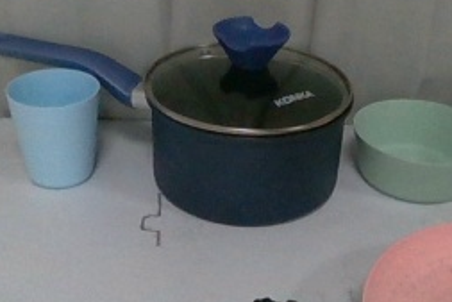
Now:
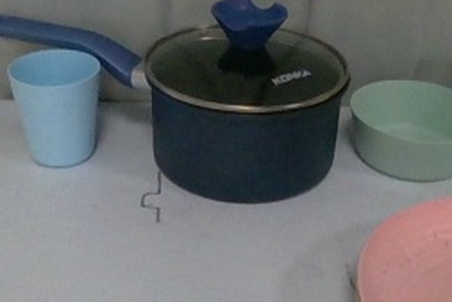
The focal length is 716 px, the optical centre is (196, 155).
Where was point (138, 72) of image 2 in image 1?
[138, 92]
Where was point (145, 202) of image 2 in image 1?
[145, 225]
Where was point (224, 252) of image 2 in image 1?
[225, 278]
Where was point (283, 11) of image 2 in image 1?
[285, 31]
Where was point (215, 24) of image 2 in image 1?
[216, 43]
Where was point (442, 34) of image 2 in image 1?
[446, 53]
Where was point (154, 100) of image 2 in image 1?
[154, 121]
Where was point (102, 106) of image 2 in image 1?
[101, 124]
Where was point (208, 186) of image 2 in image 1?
[209, 209]
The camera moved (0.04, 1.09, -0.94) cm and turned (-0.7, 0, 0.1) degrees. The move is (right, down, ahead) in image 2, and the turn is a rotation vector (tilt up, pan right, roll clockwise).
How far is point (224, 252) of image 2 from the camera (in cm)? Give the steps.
Same point in image 1: (225, 278)
Lens distortion: small
Corrected for the turn = (225, 278) rotated by (0.7, 0, -0.1) degrees = (225, 269)
Parallax in y = 269 - 252 = 17 px
Pixels from centre = 269 - 155 = 114 px
Depth = (focal length · move down - pixels from centre · move ahead) / parallax = (716 · 1.09 - 114 · (-0.94)) / 17 = (780.44 - (-107.16)) / 17 = 887.6 / 17 = 52.2 cm
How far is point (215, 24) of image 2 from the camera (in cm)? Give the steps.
Same point in image 1: (216, 43)
Lens distortion: small
Corrected for the turn = (216, 43) rotated by (0.7, 0, -0.1) degrees = (216, 34)
Parallax in y = 34 - 24 = 10 px
Pixels from centre = 34 - 155 = -121 px
Depth = (focal length · move down - pixels from centre · move ahead) / parallax = (716 · 1.09 - (-121) · (-0.94)) / 10 = (780.44 - 113.74) / 10 = 666.7 / 10 = 66.7 cm
